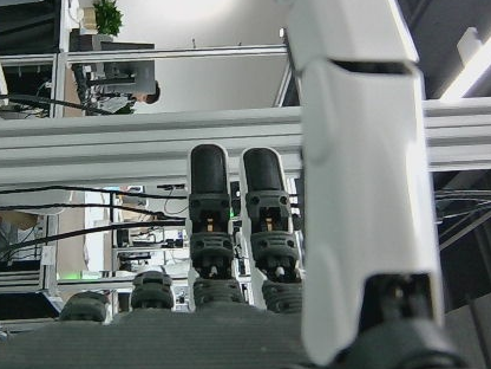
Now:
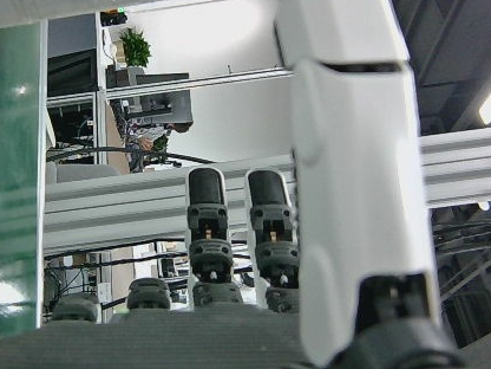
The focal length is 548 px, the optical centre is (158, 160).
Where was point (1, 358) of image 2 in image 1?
on the gripper
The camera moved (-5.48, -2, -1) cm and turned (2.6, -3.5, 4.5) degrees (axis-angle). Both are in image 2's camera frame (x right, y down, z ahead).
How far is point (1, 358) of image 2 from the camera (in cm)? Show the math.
Same point in image 1: it moves with the camera, so can't triangulate
Estimated depth ≈ 9.8 cm
